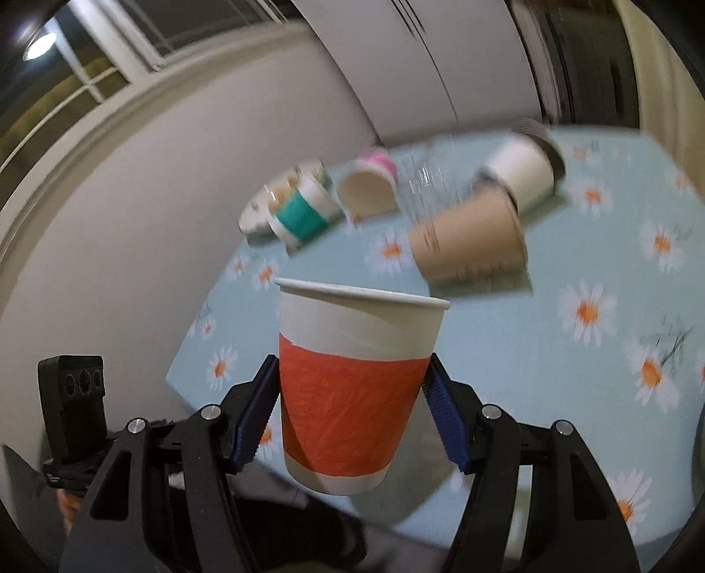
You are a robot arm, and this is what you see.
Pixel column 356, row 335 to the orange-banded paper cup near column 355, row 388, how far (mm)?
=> ~19 millimetres.
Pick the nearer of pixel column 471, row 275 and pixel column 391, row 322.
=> Pixel column 391, row 322.
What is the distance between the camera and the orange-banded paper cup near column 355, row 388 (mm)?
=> ~88 millimetres.
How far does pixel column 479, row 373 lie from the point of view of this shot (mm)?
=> ~173 millimetres.
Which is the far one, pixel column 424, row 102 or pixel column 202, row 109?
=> Pixel column 424, row 102.
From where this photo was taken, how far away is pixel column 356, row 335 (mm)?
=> ~85 millimetres.
